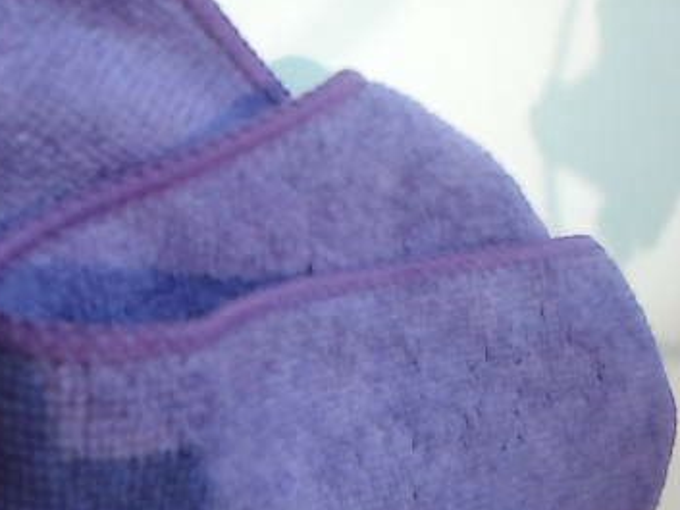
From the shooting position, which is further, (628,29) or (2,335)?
(628,29)

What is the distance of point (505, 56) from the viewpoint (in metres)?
0.203

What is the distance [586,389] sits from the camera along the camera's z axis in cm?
19.2

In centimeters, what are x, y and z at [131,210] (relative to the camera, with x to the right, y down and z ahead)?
(-3.0, -0.6, 12.5)

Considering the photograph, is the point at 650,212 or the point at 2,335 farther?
the point at 650,212

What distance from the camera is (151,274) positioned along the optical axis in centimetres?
12.8

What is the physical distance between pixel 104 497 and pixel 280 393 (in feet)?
0.136

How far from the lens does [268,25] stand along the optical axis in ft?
0.509

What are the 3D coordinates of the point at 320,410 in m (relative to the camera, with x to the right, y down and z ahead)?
(-0.003, 0.028, 0.157)

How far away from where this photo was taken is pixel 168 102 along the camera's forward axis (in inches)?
5.17

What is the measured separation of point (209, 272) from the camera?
5.34 inches

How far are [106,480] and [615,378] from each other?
0.402 ft

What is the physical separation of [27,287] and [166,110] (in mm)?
35

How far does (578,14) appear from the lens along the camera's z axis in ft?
0.725

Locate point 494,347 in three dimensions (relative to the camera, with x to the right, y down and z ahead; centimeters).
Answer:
(3.1, 1.9, 18.0)

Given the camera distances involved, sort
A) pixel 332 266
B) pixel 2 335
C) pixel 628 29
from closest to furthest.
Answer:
pixel 2 335, pixel 332 266, pixel 628 29

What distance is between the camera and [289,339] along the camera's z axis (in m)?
0.147

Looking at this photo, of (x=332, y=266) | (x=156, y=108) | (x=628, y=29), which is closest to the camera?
(x=156, y=108)

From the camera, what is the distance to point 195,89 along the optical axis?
136mm

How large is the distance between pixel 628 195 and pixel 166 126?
0.160 meters

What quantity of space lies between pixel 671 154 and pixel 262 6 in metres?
0.154

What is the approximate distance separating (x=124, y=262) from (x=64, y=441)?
30mm

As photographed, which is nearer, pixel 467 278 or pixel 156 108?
pixel 156 108
